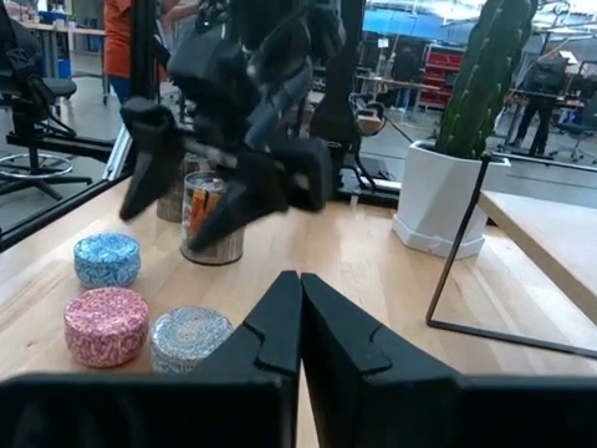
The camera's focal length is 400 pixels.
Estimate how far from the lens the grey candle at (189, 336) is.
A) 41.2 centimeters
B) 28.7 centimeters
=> B
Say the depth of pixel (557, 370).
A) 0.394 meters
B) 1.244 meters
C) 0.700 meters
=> A
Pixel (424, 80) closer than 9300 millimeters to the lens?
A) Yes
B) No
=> A
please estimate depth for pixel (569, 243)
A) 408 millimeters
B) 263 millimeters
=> B
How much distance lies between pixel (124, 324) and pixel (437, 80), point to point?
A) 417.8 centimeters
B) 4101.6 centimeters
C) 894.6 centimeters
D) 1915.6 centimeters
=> A
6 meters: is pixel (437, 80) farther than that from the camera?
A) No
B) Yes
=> A
